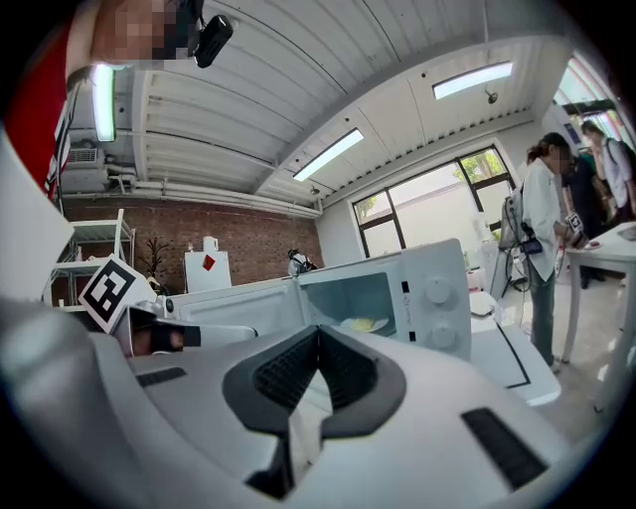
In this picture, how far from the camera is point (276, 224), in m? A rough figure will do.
3.1
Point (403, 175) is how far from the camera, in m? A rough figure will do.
2.5
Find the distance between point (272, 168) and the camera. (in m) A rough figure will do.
1.9
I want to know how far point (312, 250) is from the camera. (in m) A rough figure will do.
3.7
